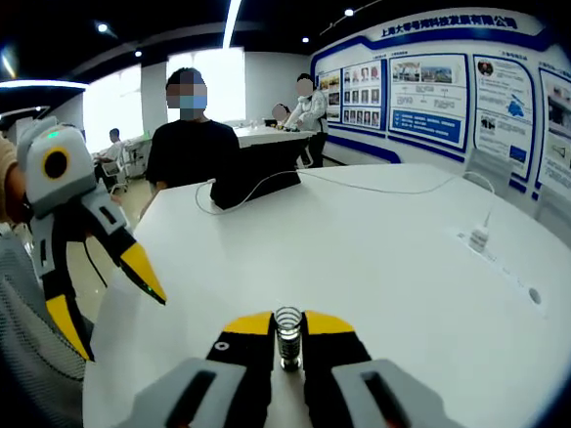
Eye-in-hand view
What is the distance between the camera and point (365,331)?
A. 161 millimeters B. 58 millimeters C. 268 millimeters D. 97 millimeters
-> A
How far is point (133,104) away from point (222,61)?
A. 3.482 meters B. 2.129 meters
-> B
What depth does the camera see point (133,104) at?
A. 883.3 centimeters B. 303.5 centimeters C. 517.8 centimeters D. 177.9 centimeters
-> B
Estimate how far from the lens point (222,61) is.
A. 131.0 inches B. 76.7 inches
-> A
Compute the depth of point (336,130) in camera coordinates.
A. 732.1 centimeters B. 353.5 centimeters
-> B
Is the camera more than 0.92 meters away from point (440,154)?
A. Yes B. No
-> A
